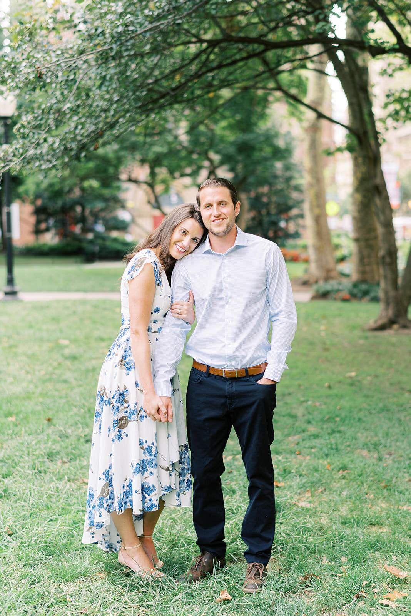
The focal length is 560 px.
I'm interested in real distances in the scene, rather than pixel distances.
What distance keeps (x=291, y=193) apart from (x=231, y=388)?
2937 cm

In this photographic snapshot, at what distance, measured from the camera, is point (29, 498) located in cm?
396

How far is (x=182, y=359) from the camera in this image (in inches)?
331

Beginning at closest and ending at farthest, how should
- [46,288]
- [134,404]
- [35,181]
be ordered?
[134,404] < [46,288] < [35,181]

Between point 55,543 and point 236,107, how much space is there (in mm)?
14929

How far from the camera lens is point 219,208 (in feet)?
9.48

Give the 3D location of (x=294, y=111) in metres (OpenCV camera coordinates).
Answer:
(3.01, -6.63, 18.86)

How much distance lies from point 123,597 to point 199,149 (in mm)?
17435

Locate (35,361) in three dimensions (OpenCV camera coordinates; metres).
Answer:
(-2.44, 0.77, 7.99)

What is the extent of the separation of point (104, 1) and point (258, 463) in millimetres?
4377

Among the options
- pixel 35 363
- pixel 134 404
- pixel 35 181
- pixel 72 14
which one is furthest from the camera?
pixel 35 181

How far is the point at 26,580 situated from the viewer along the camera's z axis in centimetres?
298

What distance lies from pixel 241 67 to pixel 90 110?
2613 mm

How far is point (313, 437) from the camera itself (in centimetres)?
534

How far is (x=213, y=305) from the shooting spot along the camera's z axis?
2977 mm

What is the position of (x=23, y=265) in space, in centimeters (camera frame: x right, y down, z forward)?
(-923, -214, 2833)

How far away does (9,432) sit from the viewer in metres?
5.25

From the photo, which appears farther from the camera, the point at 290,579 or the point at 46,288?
the point at 46,288

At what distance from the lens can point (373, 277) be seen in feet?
50.5

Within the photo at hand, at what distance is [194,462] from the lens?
3066 mm

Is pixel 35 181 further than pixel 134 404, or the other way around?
pixel 35 181

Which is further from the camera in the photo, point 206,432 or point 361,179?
point 361,179

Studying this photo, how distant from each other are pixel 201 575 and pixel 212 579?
0.07m
